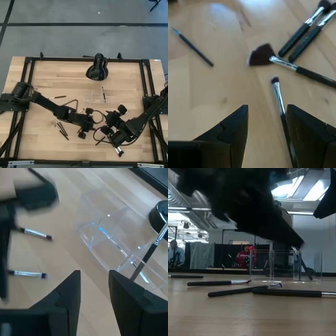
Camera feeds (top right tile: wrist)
(1) Looking at this photo, is the fan brush at column 265, row 55 or pixel column 193, row 14 farther from where the picture was taken? Answer in a sentence.
Solution: That would be pixel column 193, row 14.
(2) Pixel column 262, row 150 vs the thin silver-ferruled brush at column 279, row 100: is the first one nearer the camera? Write 1 for yes and 0 for no.
Solution: 1
(3) Where along the depth axis is pixel column 242, row 77, counting from the camera? A rough figure will do. Tell me briefly.
Solution: 214 mm from the camera.
(4) How far away does pixel column 183, row 17 sit from the point where this was shot? A rough figure will do. Tell me briefly.
Solution: Roughly 328 mm.
